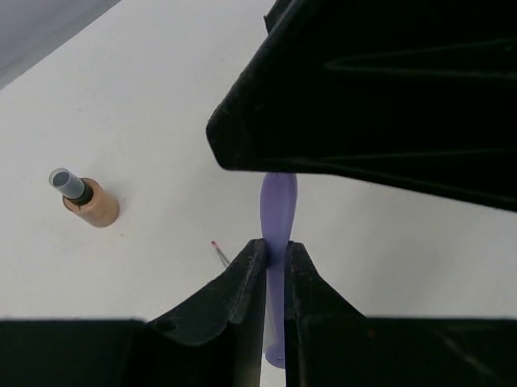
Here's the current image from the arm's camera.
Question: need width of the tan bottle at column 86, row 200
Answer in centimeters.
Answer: 3.6

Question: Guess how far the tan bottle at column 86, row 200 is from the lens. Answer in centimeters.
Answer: 38.2

